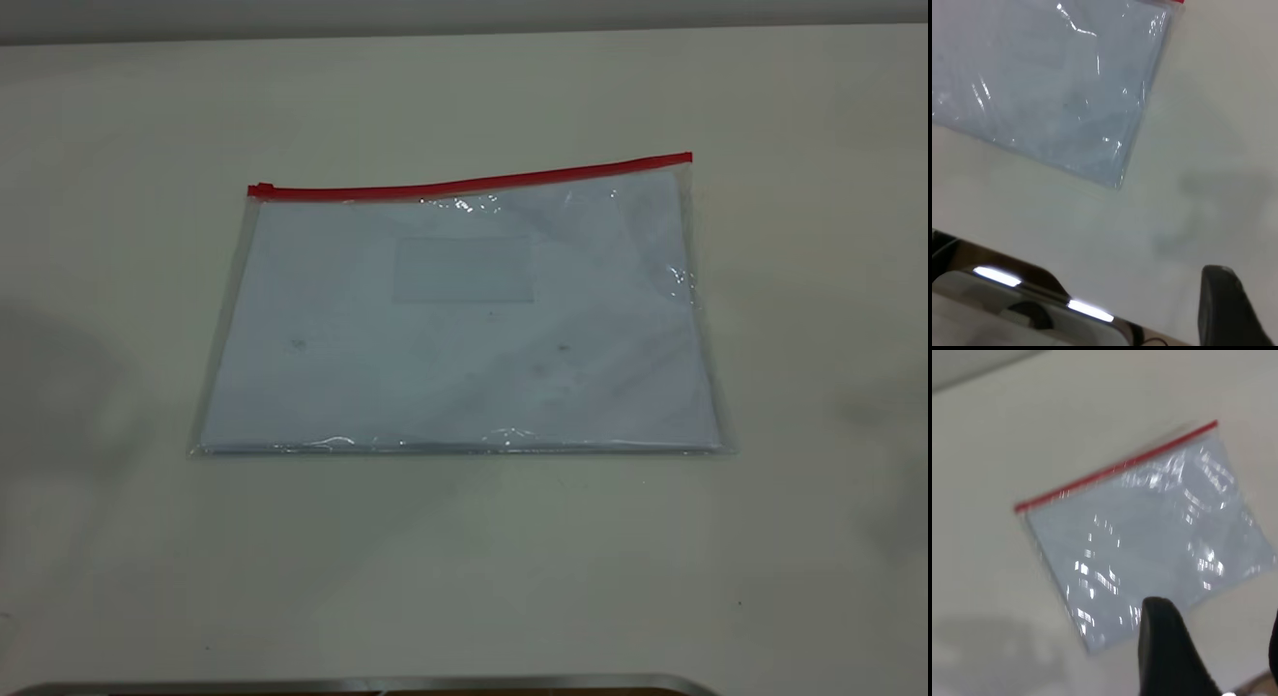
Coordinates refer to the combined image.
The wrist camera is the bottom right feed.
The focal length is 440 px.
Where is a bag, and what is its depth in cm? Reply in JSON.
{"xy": [1146, 537], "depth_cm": 55.9}
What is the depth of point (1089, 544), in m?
0.55
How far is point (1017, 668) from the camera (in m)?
0.51
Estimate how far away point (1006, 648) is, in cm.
51.5
